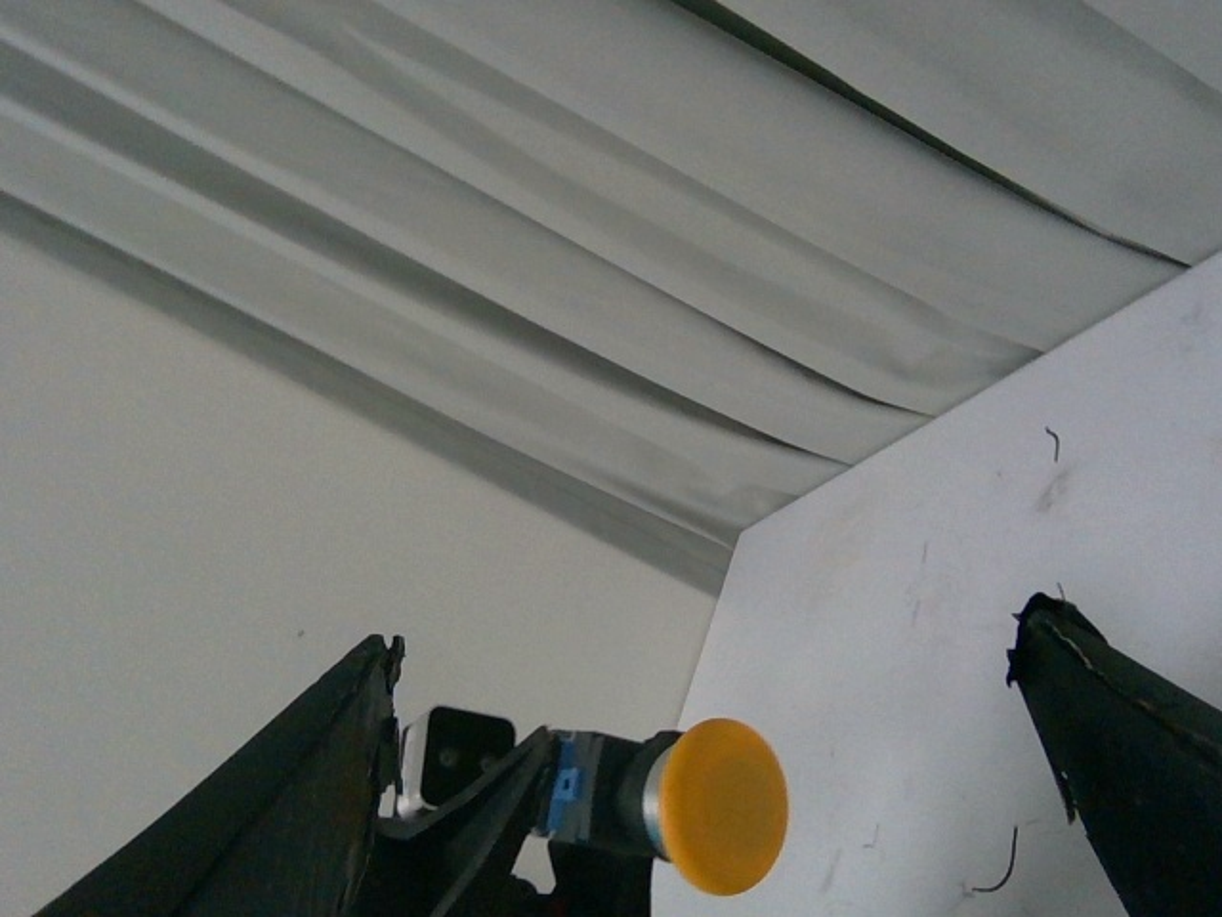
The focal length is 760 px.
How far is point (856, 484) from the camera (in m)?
0.739
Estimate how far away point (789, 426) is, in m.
0.720
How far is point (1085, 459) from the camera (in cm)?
46.6
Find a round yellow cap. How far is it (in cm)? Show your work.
Location: (722, 801)
Opposite edges: (659, 807), (787, 807)
Apparent size = 787 - 659 = 128 px
Real size ≈ 3.1 cm
Distance from the camera = focal length · real size / apparent size = 760 · 3.1 / 128 = 18.4 cm
